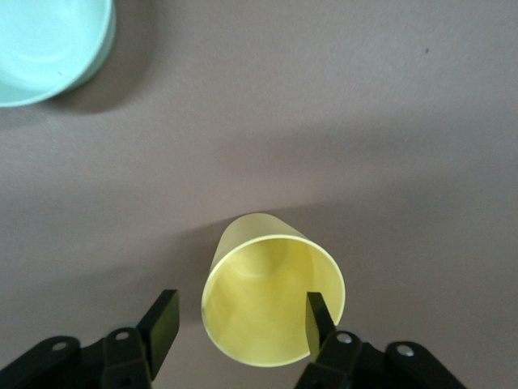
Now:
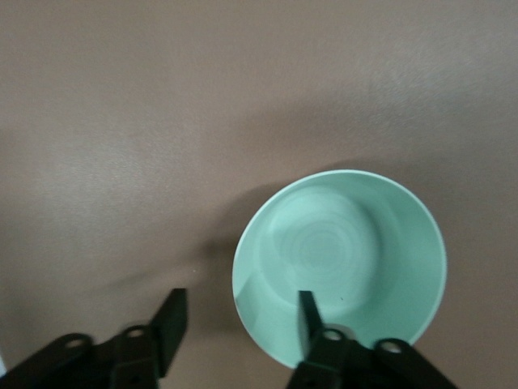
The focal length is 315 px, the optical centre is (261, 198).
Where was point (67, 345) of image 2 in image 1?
on the gripper
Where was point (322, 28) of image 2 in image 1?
out of view
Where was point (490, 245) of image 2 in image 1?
[233, 42]
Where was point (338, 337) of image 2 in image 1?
on the gripper
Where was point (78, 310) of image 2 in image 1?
out of view
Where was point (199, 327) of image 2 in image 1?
out of view
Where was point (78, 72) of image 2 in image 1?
out of view
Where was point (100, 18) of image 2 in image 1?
out of view
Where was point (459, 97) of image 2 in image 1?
out of view
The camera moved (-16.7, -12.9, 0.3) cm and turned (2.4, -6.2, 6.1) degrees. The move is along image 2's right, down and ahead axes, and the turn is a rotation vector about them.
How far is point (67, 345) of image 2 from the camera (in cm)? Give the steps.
In image 1: it moves with the camera, so can't triangulate
Estimated depth ~ 10.3 cm
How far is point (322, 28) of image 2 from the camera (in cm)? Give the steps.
In image 1: out of view, so can't triangulate
Estimated depth ~ 19.3 cm
